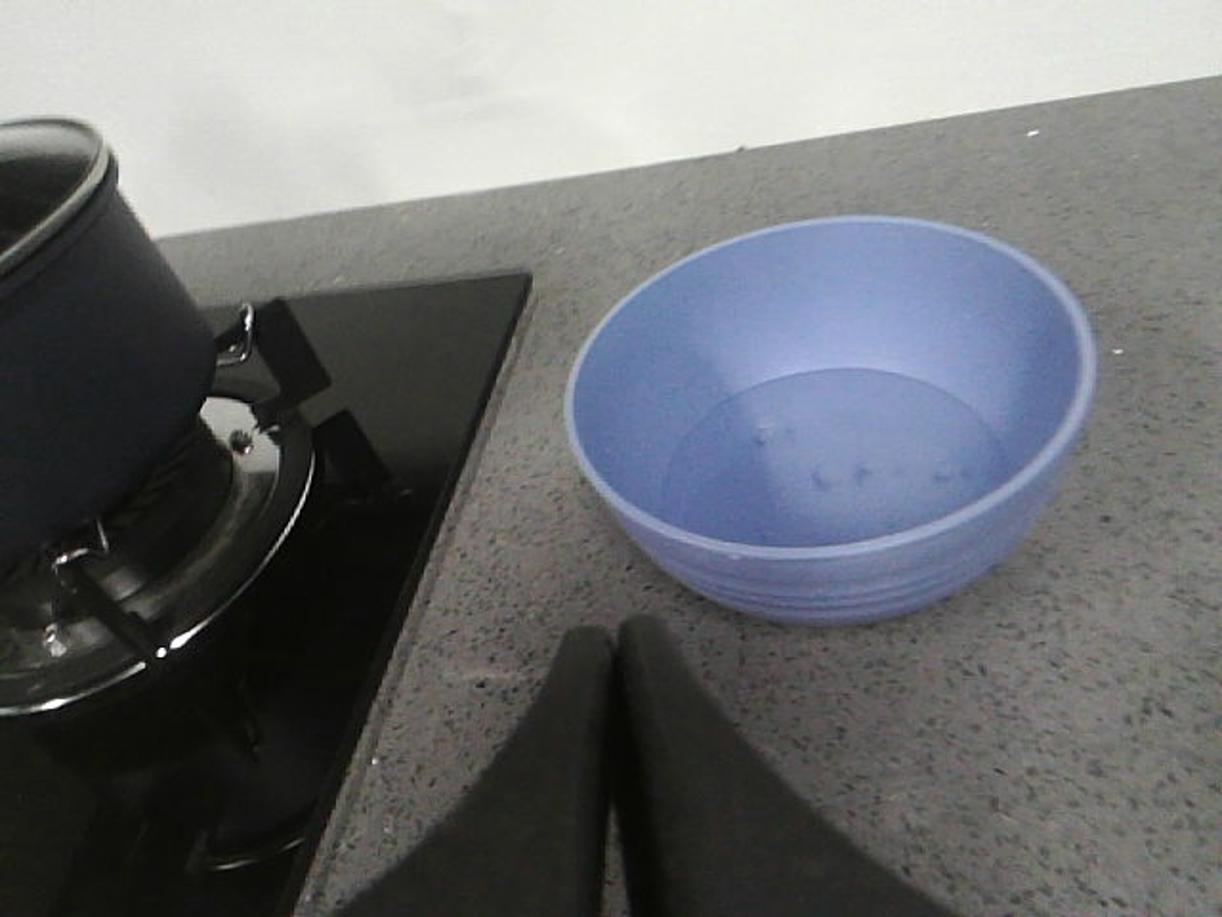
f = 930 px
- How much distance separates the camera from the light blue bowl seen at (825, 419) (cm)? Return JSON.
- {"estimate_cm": 33.4}
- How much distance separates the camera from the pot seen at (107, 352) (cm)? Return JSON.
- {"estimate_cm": 30.7}
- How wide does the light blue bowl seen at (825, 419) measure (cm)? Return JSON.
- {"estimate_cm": 13.8}
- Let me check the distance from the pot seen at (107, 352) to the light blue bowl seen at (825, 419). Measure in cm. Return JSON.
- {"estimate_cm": 24.3}
